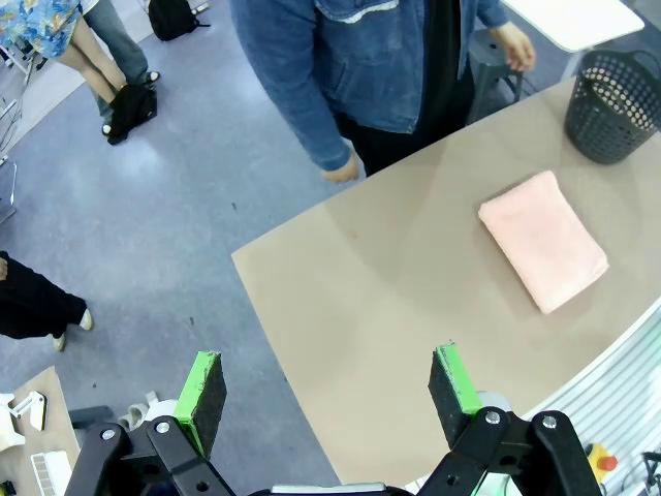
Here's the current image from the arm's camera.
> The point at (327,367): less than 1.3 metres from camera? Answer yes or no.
Yes
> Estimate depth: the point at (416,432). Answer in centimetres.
64 centimetres
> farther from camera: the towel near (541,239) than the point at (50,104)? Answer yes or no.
No
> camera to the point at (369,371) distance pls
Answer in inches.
27 inches
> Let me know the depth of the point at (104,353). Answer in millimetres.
1745 millimetres
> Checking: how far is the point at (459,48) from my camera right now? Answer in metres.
0.62 metres
